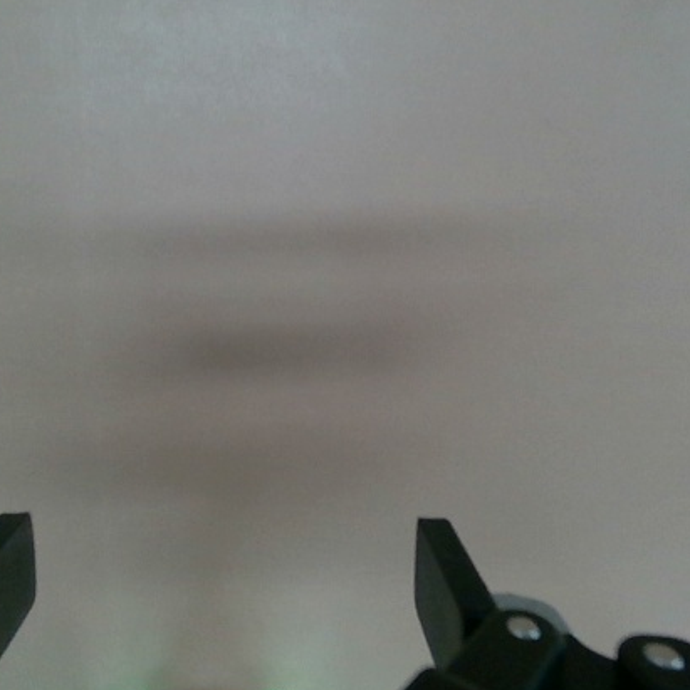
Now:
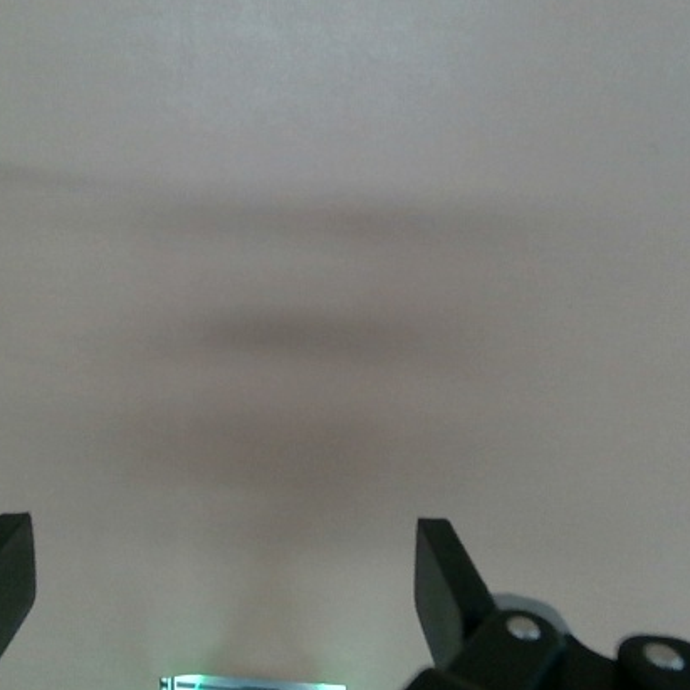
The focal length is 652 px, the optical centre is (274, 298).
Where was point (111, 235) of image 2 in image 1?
[9, 243]
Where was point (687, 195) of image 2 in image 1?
[586, 167]
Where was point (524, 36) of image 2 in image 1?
[412, 16]
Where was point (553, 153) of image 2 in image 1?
[451, 132]
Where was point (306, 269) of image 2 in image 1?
[214, 265]
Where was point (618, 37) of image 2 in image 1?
[504, 13]
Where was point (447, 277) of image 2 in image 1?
[358, 264]
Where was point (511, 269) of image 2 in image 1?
[421, 252]
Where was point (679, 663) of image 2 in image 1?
on the gripper
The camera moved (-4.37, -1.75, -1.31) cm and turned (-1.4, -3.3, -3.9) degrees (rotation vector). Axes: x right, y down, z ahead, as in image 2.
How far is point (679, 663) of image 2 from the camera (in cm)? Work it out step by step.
Match in image 1: it moves with the camera, so can't triangulate
Estimated depth ≈ 9.3 cm
